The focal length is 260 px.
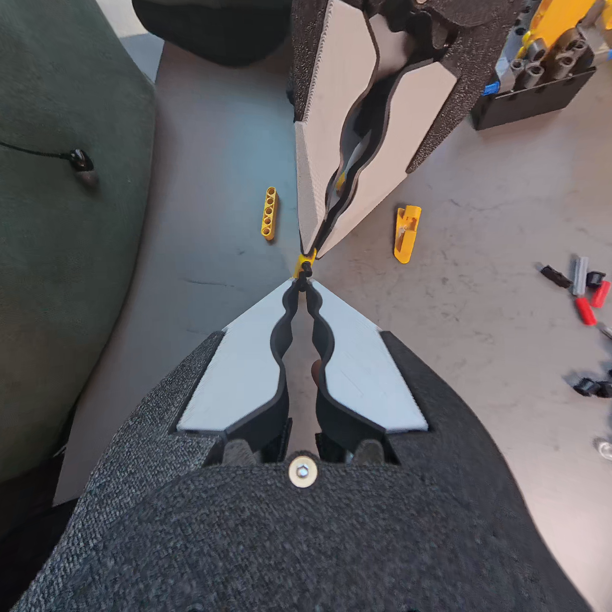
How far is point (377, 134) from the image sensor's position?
4.95 inches

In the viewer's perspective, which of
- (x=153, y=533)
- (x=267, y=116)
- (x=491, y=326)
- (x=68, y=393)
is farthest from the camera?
(x=267, y=116)

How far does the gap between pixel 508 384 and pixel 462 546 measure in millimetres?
140

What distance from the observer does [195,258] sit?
7.93 inches

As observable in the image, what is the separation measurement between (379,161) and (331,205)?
0.216ft

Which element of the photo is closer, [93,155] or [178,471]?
[178,471]

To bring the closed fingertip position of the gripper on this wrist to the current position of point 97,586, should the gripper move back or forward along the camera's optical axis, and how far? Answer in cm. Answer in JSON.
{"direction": "back", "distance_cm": 11.4}

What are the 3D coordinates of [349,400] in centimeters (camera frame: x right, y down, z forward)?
(1.2, 2.6, 7.0)

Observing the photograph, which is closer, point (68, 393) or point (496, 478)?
point (496, 478)

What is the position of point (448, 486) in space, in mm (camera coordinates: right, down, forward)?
(29, 37, 53)

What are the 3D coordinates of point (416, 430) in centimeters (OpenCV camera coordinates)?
(2.7, 3.1, 6.4)

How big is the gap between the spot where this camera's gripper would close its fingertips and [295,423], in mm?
91

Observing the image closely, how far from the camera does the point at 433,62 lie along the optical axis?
0.362 ft

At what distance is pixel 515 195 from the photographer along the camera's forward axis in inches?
6.67

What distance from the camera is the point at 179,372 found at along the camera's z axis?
0.078 metres

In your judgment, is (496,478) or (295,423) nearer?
(496,478)

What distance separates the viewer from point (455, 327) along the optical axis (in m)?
0.160

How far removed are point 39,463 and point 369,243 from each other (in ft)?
0.913

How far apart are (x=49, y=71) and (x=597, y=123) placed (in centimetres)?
35.0

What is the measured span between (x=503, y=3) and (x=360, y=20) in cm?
5.6

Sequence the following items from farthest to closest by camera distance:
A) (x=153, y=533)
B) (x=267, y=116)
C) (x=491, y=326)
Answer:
(x=267, y=116)
(x=491, y=326)
(x=153, y=533)

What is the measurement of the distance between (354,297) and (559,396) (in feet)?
0.414

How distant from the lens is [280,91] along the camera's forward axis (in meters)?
0.220

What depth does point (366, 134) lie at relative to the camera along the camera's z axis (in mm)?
151

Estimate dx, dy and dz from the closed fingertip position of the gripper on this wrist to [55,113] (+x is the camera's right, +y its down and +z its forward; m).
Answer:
(-0.155, -0.105, 0.006)

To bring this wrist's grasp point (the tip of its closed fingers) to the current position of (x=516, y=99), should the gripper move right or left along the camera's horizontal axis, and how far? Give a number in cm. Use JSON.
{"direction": "right", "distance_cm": 13.2}

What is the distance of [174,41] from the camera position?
0.814 feet
